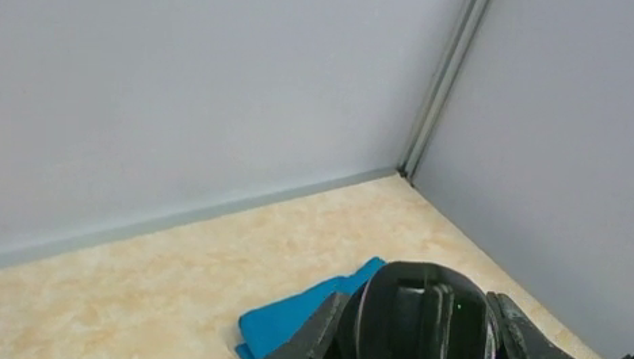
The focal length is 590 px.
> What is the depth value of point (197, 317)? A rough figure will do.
66 cm
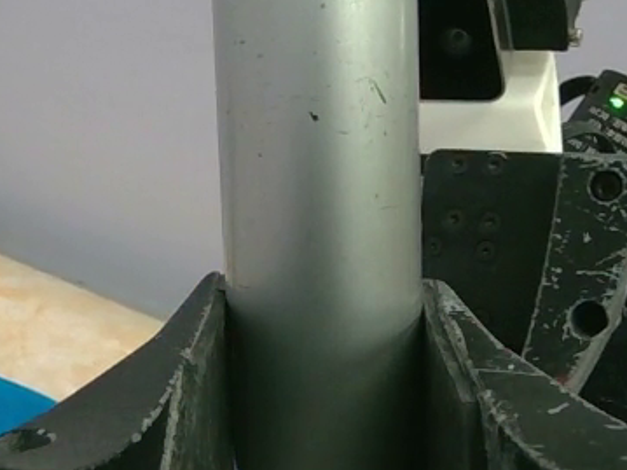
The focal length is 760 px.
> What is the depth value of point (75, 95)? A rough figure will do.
81 cm
